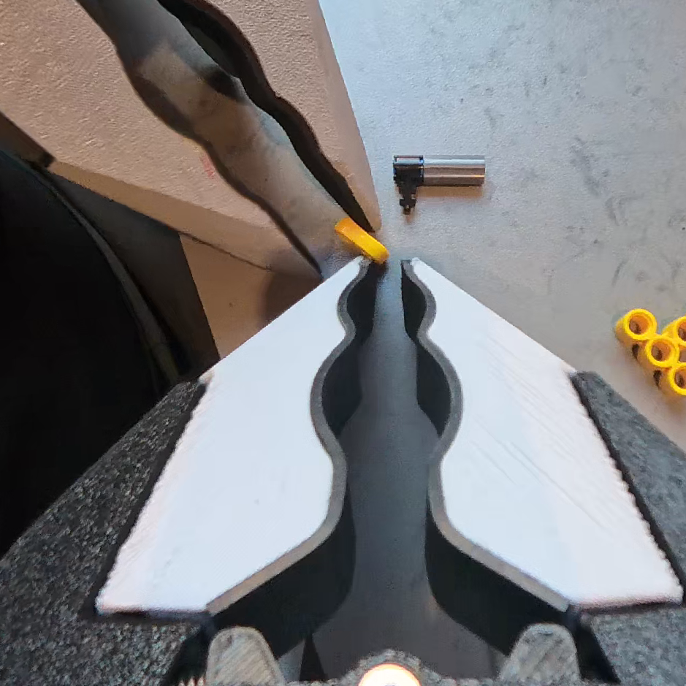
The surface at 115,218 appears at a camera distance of 25.7 cm.
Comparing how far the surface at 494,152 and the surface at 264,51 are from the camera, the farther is the surface at 494,152.
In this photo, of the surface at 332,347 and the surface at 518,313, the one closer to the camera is the surface at 332,347.
